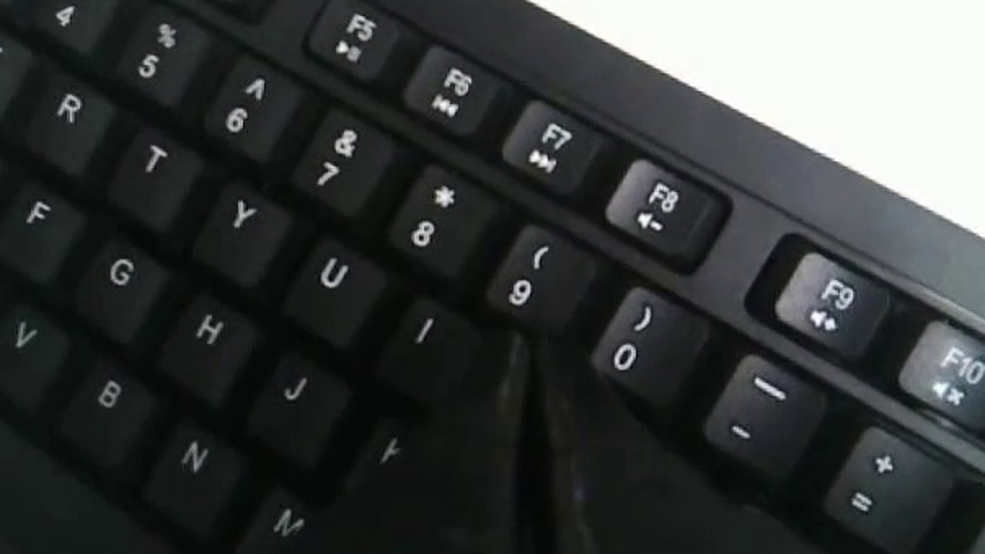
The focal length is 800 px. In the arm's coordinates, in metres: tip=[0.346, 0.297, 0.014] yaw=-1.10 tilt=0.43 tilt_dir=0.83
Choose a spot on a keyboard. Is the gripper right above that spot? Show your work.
Keyboard: at (411, 308)
Spot straight below the gripper: (534, 426)
Offset right in the picture ≈ -0.020 m
Offset up in the picture ≈ 0.017 m
Picture right, in the arm's axes = (cos(yaw), sin(yaw)) = (cos(-1.10), sin(-1.10)) = (0.454, -0.891)
Picture up, in the arm's axes = (-sin(yaw), cos(yaw)) = (0.891, 0.454)
Move = offset right × picture right + offset up × picture up = -0.020 × (0.454, -0.891) + 0.017 × (0.891, 0.454) = (0.006, 0.026) m
New position = tip + move = (0.346, 0.297) + (0.006, 0.026) = (0.352, 0.323) m
Length of the move = √(0.006² + 0.026²) = 0.027 m
Lined up (within 0.02 m)? 0.027 ≥ 0.02, so no
